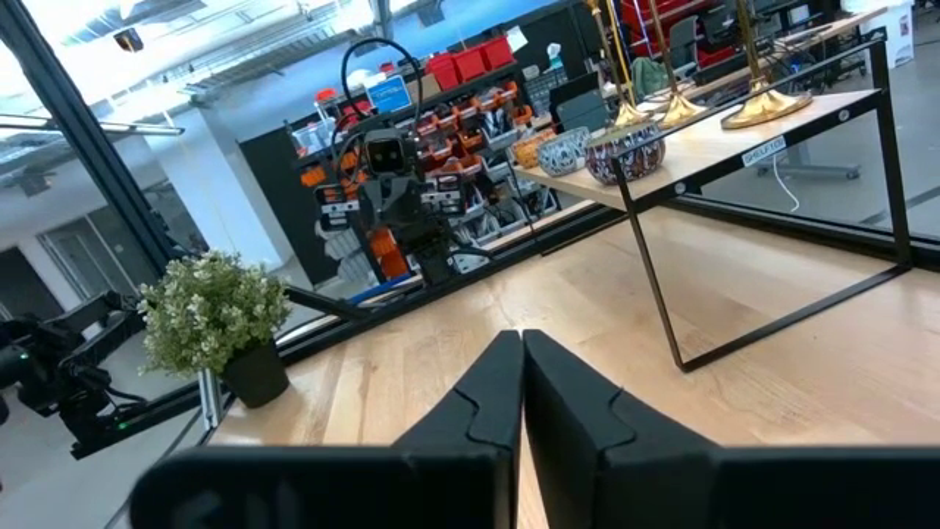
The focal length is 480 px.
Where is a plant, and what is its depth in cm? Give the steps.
Location: (213, 309)
Edges: (209, 251), (218, 373)
Size in pixels = sqrt((218 - 209)^2 + (373 - 251)^2) = 122 px
Actual size ≈ 15.6 cm
Distance from the camera = focal length * actual size / size in pixels = 480 * 15.6 / 122 = 61.4 cm
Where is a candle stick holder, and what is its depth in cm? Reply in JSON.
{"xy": [771, 105], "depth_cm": 38.1}
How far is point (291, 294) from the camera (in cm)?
72.6
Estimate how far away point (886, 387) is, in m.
0.288
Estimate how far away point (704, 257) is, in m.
0.537
